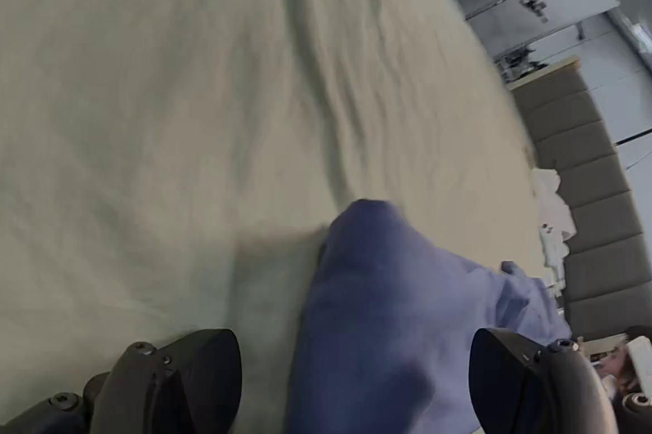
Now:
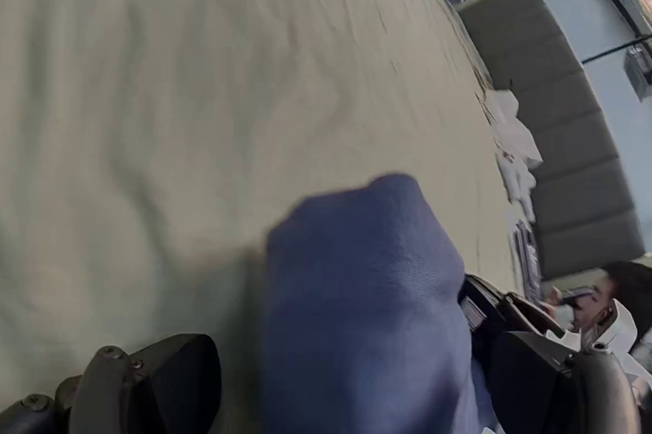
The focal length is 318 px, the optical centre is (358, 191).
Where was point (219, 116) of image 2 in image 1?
[426, 173]
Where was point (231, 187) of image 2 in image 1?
[433, 215]
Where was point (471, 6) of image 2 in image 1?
[522, 86]
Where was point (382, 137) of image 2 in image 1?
[480, 199]
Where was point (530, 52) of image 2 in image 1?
[573, 135]
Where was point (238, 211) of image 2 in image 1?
[435, 228]
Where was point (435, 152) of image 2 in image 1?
[504, 215]
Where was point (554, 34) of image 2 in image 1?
[594, 119]
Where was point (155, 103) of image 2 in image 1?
[405, 160]
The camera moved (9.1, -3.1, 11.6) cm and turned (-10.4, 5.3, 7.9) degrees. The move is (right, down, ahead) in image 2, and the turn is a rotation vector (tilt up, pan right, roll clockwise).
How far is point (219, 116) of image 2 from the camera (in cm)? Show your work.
Match in image 1: (426, 173)
Lens distortion: too large to triangulate
Depth by eye ≈ 13.7 cm
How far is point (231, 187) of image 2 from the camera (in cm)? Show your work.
Match in image 1: (433, 215)
Lens distortion: small
Corrected for the turn = (433, 215) rotated by (10.4, -5.3, -7.9) degrees = (401, 149)
Parallax in x = 401 - 231 = 170 px
Pixels from centre = 401 - 358 = 43 px
Depth = (focal length × move right - pixels from centre × move ahead) / parallax = (318 × 9.1 - 43 × 11.6) / 170 = (2893.8 - 498.8) / 170 = 2395 / 170 = 14.1 cm
